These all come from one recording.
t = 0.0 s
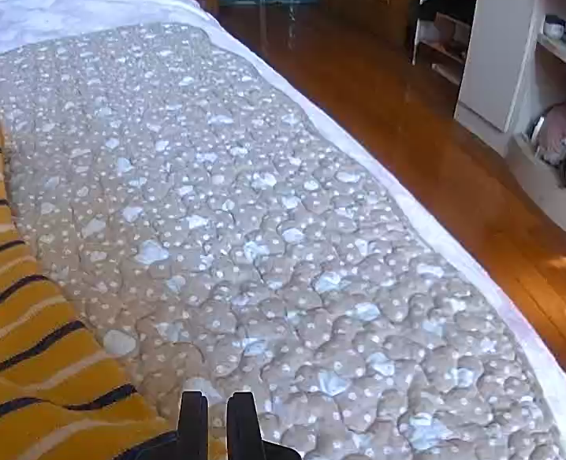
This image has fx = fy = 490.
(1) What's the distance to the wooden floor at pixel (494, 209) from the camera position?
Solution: 1365 millimetres
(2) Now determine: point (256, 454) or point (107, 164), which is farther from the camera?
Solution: point (107, 164)
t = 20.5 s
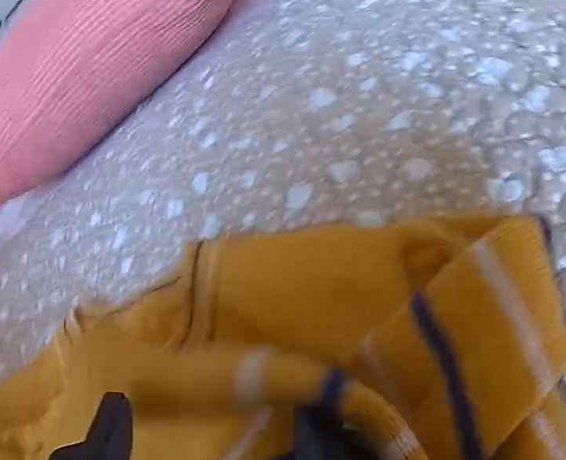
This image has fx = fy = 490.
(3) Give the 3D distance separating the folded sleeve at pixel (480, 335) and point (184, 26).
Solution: 361 millimetres
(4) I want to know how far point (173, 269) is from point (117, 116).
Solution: 238 millimetres
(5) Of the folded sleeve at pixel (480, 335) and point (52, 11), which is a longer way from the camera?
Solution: point (52, 11)
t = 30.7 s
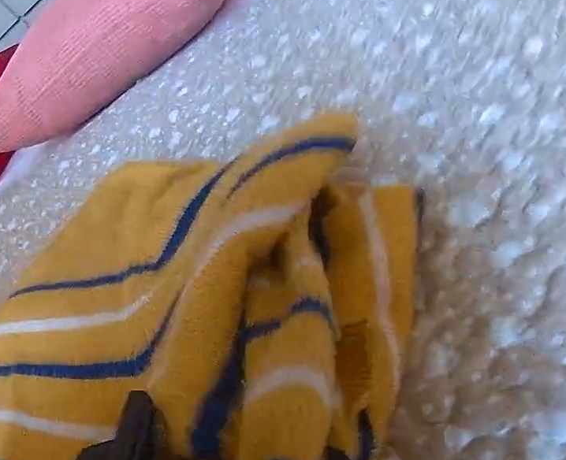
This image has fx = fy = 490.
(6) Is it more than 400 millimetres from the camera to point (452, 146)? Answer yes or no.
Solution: no
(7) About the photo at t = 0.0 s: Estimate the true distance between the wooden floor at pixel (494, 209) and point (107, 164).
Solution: 1285 millimetres
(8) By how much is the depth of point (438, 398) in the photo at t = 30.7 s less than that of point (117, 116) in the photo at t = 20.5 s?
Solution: 302 millimetres
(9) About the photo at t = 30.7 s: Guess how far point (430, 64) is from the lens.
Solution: 266 millimetres
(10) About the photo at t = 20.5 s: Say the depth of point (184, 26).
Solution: 385 millimetres
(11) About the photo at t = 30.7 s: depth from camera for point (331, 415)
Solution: 95 millimetres
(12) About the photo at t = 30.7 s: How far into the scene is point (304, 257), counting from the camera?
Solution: 127 millimetres
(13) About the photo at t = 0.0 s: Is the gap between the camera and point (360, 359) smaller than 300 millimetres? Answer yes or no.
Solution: yes
